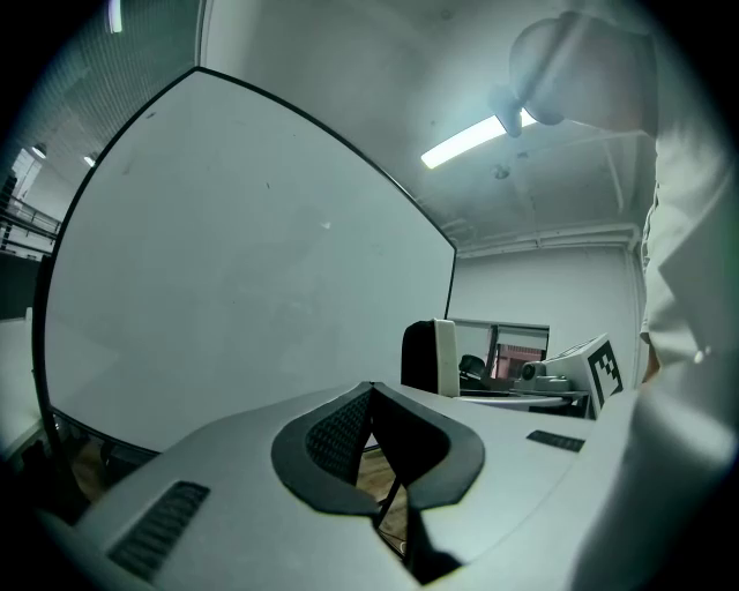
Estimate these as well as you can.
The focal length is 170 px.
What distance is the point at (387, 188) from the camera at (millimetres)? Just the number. 511
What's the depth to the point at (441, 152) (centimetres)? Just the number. 123.4
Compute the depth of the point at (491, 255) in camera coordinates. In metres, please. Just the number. 2.325
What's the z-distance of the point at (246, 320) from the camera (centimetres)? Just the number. 28.7
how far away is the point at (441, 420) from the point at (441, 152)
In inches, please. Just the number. 73.5
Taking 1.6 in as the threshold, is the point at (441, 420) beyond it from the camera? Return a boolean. true
